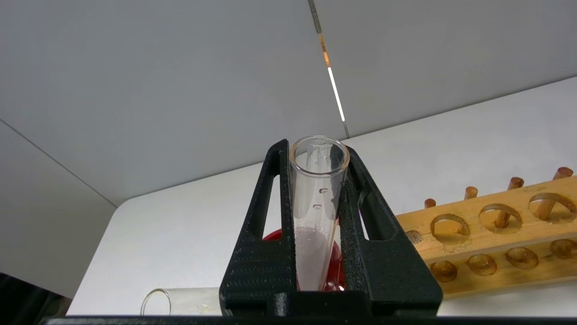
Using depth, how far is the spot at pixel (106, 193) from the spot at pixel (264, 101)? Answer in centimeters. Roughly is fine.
Somewhere around 33 centimeters.
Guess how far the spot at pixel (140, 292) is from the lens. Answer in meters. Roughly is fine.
I'd say 0.35 meters.
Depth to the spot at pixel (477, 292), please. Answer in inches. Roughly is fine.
Its depth is about 9 inches.
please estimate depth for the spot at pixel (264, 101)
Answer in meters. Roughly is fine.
The depth is 0.36 meters.
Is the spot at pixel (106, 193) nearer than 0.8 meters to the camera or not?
Yes
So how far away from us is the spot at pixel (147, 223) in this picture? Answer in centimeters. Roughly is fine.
It's about 43 centimeters away.
